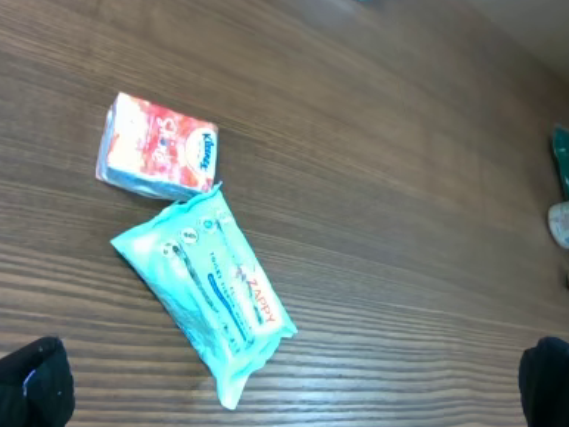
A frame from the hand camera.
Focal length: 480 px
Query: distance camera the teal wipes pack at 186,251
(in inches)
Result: 11.5 in
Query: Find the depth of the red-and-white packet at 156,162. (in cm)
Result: 30.1 cm
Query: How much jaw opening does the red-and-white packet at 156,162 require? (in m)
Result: 0.073 m
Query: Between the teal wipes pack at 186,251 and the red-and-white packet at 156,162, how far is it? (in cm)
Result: 5.9 cm
